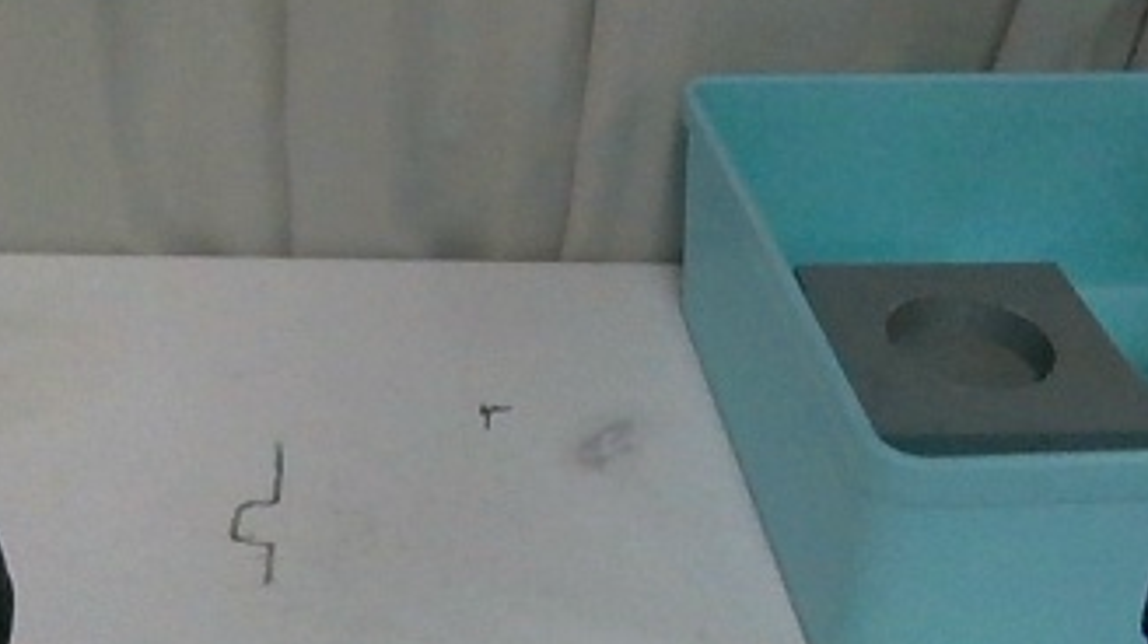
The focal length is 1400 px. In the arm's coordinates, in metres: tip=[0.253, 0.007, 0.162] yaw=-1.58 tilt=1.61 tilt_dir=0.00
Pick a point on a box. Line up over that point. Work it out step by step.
Box: at (957, 582)
Where the gripper would land: below the image
Gap right in the image ≈ 0.143 m
Gap up in the image ≈ 0.214 m
Image right, in the arm's axes = (cos(yaw), sin(yaw)) = (cos(-1.58), sin(-1.58)) = (-0.009, -1.000)
Image up, in the arm's axes = (-sin(yaw), cos(yaw)) = (1.000, -0.009)
Move = gap right × image right + gap up × image up = 0.143 × (-0.009, -1.000) + 0.214 × (1.000, -0.009) = (0.213, -0.145) m
Target = tip + move = (0.253, 0.007) + (0.213, -0.145) = (0.466, -0.138) m
Length of the move = √(0.213² + (-0.145)²) = 0.258 m
Already lined up (within 0.02 m)? 0.258 ≥ 0.02, so no
